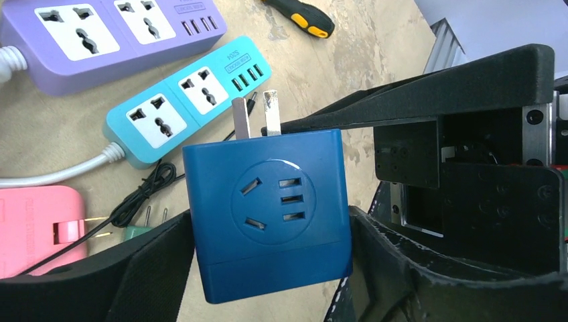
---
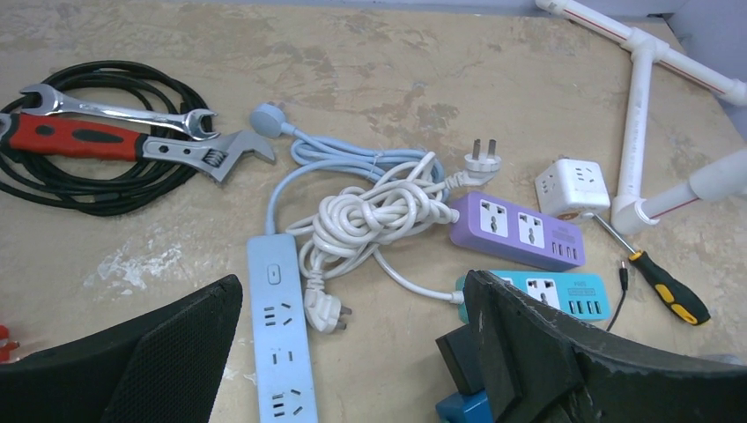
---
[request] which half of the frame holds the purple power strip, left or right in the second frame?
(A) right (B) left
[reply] (A)
